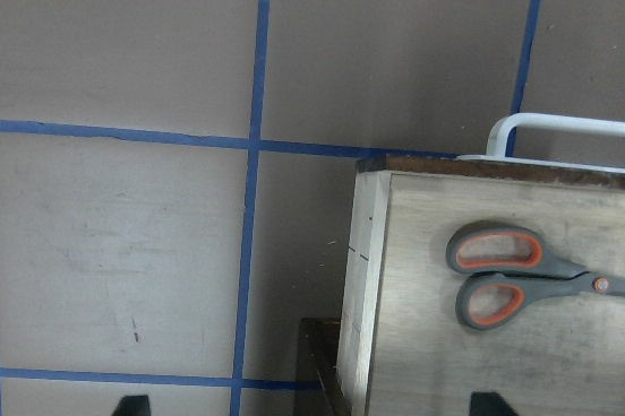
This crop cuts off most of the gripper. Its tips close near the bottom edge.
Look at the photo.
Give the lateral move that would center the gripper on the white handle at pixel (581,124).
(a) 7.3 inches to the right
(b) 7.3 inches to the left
a
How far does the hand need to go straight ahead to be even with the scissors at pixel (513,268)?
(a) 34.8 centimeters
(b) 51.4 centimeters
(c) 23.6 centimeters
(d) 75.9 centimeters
c
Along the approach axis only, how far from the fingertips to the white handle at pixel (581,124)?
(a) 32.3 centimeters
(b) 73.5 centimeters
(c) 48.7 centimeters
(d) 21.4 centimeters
d
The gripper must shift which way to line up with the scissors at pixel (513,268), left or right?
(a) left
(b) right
b
